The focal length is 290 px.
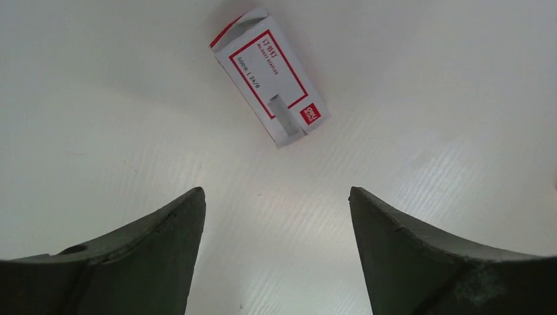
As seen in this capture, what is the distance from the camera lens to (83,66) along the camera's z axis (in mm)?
169

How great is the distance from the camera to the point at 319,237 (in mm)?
229

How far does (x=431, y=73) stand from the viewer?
18.5 cm

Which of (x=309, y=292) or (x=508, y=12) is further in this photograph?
(x=309, y=292)

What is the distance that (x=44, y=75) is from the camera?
16.9 cm

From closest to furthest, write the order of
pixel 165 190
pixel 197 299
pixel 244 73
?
pixel 244 73 < pixel 165 190 < pixel 197 299

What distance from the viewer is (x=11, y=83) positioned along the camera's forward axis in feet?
0.557

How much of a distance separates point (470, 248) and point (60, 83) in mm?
214

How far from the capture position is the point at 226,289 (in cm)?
24.2

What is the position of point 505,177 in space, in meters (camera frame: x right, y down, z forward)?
(0.175, 0.015, 0.220)

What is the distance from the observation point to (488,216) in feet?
0.765

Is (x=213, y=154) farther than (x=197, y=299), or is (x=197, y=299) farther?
(x=197, y=299)

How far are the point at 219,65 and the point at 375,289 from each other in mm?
144

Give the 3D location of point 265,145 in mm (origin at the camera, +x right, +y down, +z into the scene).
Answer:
(-9, -8, 196)

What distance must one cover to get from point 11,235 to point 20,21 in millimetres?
148

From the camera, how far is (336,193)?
0.214 meters

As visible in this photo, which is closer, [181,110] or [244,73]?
[244,73]

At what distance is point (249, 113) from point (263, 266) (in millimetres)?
127

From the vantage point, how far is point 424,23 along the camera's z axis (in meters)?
0.173

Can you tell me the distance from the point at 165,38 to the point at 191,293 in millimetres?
197

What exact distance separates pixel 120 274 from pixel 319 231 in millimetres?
174

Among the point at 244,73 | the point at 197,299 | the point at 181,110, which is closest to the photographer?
the point at 244,73

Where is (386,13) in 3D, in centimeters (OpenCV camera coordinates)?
(6.3, -8.5, 17.0)
